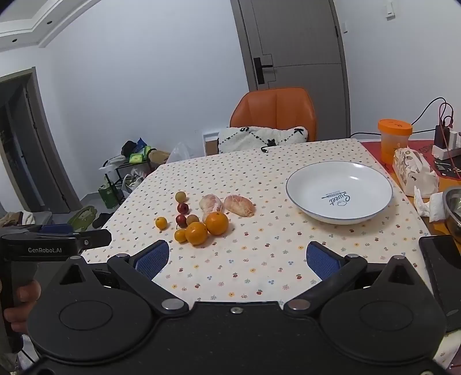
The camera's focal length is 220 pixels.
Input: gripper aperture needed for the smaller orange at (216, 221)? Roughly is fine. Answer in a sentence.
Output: For the smaller orange at (216, 221), the width is 4 centimeters.
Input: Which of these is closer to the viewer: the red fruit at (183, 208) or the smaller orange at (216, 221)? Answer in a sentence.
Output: Between the red fruit at (183, 208) and the smaller orange at (216, 221), the one that comes first in depth is the smaller orange.
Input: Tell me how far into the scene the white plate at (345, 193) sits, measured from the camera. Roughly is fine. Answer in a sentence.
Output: The white plate at (345, 193) appears at a camera distance of 39 centimeters.
